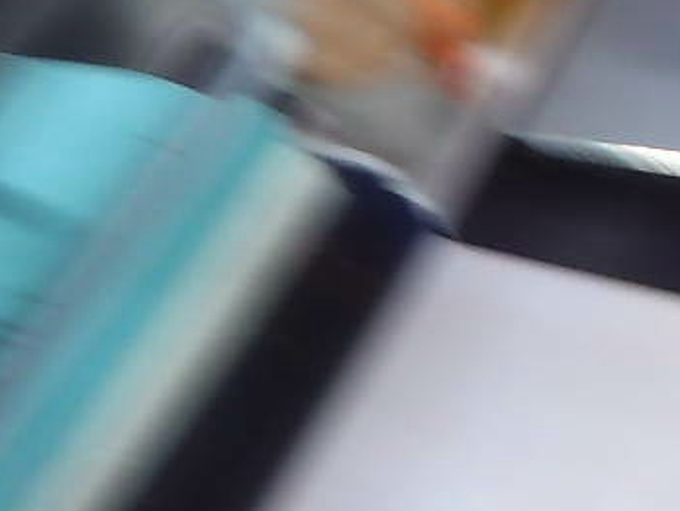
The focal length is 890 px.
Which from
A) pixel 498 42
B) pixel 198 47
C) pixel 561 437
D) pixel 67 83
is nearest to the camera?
pixel 561 437

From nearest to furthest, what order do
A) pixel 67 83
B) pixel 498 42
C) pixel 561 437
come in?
pixel 561 437 < pixel 67 83 < pixel 498 42

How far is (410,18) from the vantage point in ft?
1.45

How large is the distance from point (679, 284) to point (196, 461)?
223 millimetres

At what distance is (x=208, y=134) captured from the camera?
0.40m

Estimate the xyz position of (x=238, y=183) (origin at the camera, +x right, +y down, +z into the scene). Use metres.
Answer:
(-0.045, -0.032, 0.400)

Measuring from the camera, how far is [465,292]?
43.1 centimetres

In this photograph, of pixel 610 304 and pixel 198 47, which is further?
pixel 198 47

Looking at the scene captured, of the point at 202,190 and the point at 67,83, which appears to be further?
the point at 67,83

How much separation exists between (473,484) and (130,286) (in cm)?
16.4

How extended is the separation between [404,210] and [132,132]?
0.14 metres

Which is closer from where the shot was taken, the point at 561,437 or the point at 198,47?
the point at 561,437

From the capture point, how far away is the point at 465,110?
1.537 feet

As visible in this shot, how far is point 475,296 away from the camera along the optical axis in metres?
0.43

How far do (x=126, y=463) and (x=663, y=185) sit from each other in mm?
270

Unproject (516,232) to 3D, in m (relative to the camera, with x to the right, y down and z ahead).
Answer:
(0.088, -0.012, 0.440)

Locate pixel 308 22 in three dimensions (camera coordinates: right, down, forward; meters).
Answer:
(-0.016, -0.122, 0.472)

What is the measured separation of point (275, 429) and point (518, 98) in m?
0.24

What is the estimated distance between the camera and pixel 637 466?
34.6 cm

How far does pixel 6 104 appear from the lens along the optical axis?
48.5 cm

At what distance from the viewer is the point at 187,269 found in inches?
15.08

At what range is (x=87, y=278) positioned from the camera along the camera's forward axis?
373mm

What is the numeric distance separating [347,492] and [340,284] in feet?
0.31
